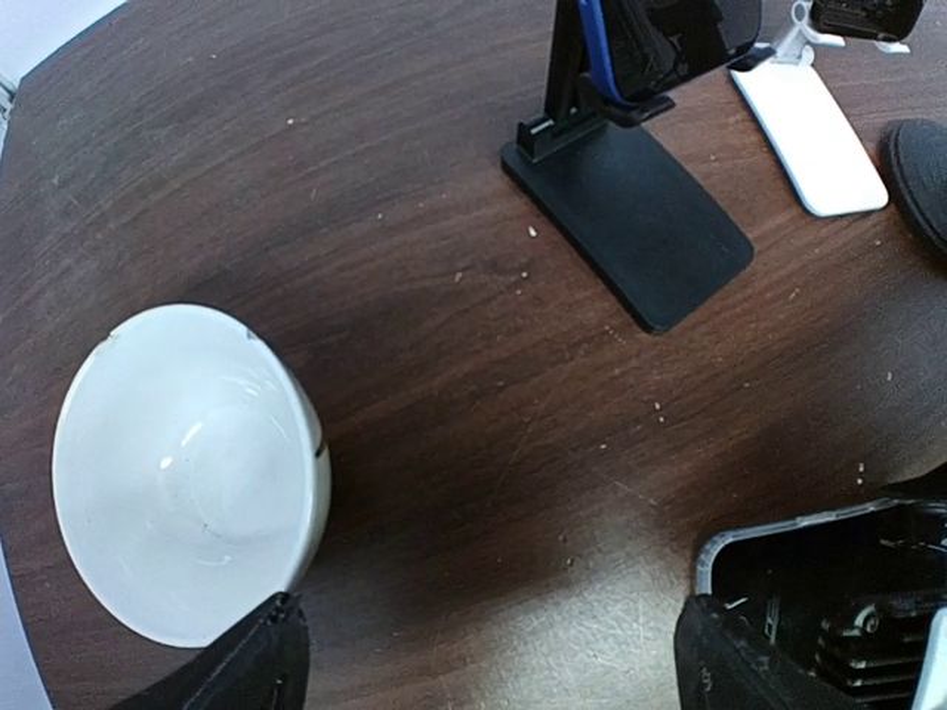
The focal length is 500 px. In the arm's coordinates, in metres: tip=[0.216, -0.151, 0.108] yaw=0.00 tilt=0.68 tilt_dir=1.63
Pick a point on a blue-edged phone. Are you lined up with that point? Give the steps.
Blue-edged phone: pixel (648, 45)
Where the gripper would land if it went straight down: (502, 565)
Error right in the image ≈ 0.042 m
Error up in the image ≈ 0.138 m
Image right, in the arm's axes = (cos(yaw), sin(yaw)) = (cos(0.00), sin(0.00)) = (1.000, 0.000)
Image up, in the arm's axes = (-sin(yaw), cos(yaw)) = (0.000, 1.000)
Move = error right · image right + error up · image up = 0.042 · (1.000, 0.000) + 0.138 · (0.000, 1.000) = (0.042, 0.138) m
Goal = tip + move = (0.216, -0.151) + (0.042, 0.138) = (0.258, -0.013) m
Distance to move = √(0.042² + 0.138²) = 0.144 m
Lined up (within 0.02 m)? 0.144 ≥ 0.02, so no
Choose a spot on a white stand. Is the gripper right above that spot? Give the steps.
White stand: pixel (823, 156)
Where the gripper would land if it went straight down: (502, 565)
Error right in the image ≈ 0.180 m
Error up in the image ≈ 0.198 m
Image right, in the arm's axes = (cos(yaw), sin(yaw)) = (cos(0.00), sin(0.00)) = (1.000, 0.000)
Image up, in the arm's axes = (-sin(yaw), cos(yaw)) = (0.000, 1.000)
Move = error right · image right + error up · image up = 0.180 · (1.000, 0.000) + 0.198 · (0.000, 1.000) = (0.180, 0.198) m
Goal = tip + move = (0.216, -0.151) + (0.180, 0.198) = (0.396, 0.047) m
Distance to move = √(0.180² + 0.198²) = 0.268 m
Lined up (within 0.02 m)? 0.268 ≥ 0.02, so no
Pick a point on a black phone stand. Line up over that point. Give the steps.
Black phone stand: pixel (666, 247)
Where the gripper would land if it went straight down: (502, 565)
Error right in the image ≈ 0.073 m
Error up in the image ≈ 0.132 m
Image right, in the arm's axes = (cos(yaw), sin(yaw)) = (cos(0.00), sin(0.00)) = (1.000, 0.000)
Image up, in the arm's axes = (-sin(yaw), cos(yaw)) = (0.000, 1.000)
Move = error right · image right + error up · image up = 0.073 · (1.000, 0.000) + 0.132 · (0.000, 1.000) = (0.073, 0.132) m
Goal = tip + move = (0.216, -0.151) + (0.073, 0.132) = (0.289, -0.019) m
Distance to move = √(0.073² + 0.132²) = 0.151 m
Already lined up (within 0.02 m)? 0.151 ≥ 0.02, so no
